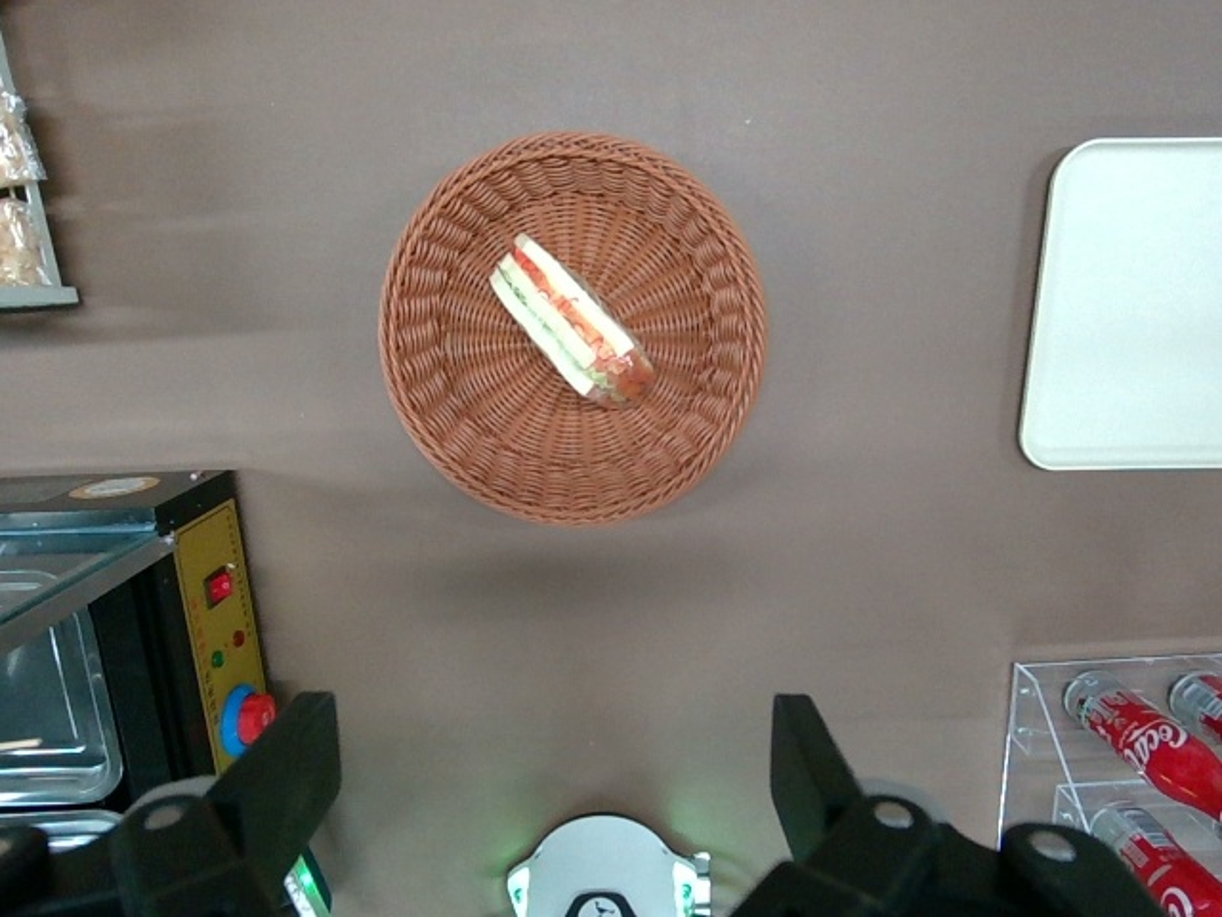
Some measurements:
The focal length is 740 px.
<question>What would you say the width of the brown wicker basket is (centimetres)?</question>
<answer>28.8 cm</answer>
